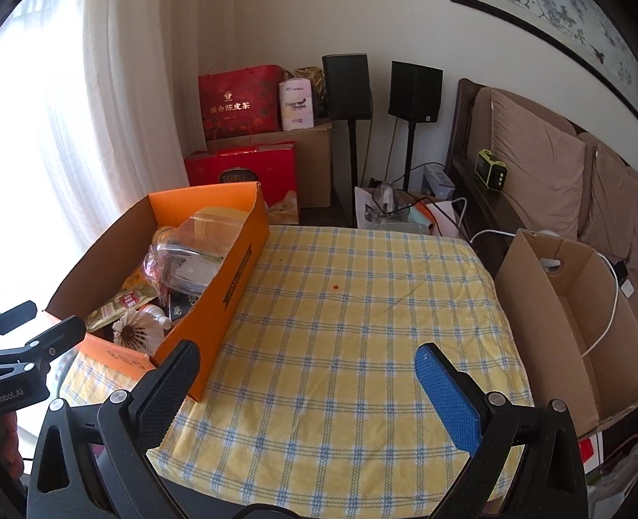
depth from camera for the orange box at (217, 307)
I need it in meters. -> 0.24m
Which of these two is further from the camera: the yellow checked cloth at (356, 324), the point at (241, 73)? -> the point at (241, 73)
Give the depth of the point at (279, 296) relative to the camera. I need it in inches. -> 13in
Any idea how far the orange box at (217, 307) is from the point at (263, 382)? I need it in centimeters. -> 9cm
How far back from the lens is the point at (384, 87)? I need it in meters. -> 0.86m
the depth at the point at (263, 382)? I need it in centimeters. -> 24cm
